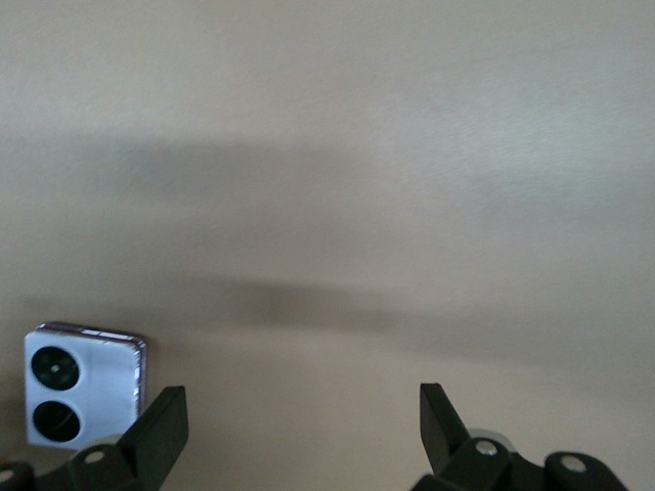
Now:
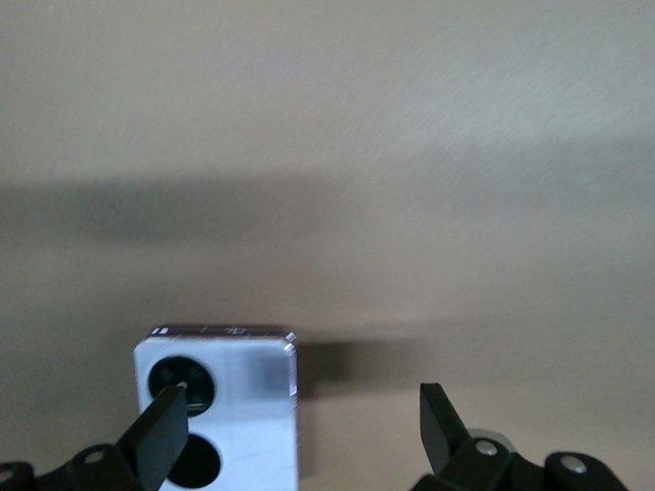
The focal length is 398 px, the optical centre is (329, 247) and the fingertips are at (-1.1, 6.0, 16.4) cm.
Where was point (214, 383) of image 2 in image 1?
[79, 369]
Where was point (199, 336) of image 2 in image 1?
[74, 334]
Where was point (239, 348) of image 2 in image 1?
[99, 347]
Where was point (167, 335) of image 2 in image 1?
[50, 330]
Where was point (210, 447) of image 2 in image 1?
[72, 414]
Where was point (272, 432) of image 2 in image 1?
[119, 408]
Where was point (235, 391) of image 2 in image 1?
[93, 376]
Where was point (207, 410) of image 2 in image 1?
[72, 388]
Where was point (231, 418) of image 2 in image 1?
[89, 395]
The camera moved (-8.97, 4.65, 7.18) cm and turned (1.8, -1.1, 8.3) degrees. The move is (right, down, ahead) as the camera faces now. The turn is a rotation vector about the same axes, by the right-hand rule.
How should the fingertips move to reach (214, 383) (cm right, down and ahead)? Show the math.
Match in image 1: (79, 369)
Lens distortion: small
Corrected for the turn = (79, 369) rotated by (-1.8, 1.1, -8.3) degrees = (108, 416)
Shift in x = 108 - 214 = -106 px
Pixels from centre = 108 - 329 = -221 px
Depth = (focal length · move right - pixels from centre · move ahead) / shift = (398 · (-8.97) - (-221) · 7.18) / (-106) = (-3570.06 - (-1586.78)) / (-106) = -1983.28 / (-106) = 18.7 cm
Right of the camera = (x - centre x) · depth / focal length = (214 - 329) · 18.7 / 398 = -5.4 cm
Down from the camera = (y - centre y) · depth / focal length = (383 - 247) · 18.7 / 398 = 6.4 cm
From the fingertips = (right, down, depth) - fingertips = (-5.4, 6.4, 18.7) - (-1.1, 6.0, 16.4) = (-4.3, 0.4, 2.3) cm
Between the fingers? no
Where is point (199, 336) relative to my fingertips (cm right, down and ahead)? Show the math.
Match in image 1: (74, 334)
Lens distortion: small
Corrected for the turn = (74, 334) rotated by (-1.8, 1.1, -8.3) degrees = (98, 381)
Shift in x = 98 - 199 = -101 px
Pixels from centre = 98 - 329 = -231 px
Depth = (focal length · move right - pixels from centre · move ahead) / shift = (398 · (-8.97) - (-231) · 7.18) / (-101) = (-3570.06 - (-1658.58)) / (-101) = -1911.48 / (-101) = 18.9 cm
Right of the camera = (x - centre x) · depth / focal length = (199 - 329) · 18.9 / 398 = -6.2 cm
Down from the camera = (y - centre y) · depth / focal length = (336 - 247) · 18.9 / 398 = 4.2 cm
From the fingertips = (right, down, depth) - fingertips = (-6.2, 4.2, 18.9) - (-1.1, 6.0, 16.4) = (-5.1, -1.8, 2.5) cm
Between the fingers? no
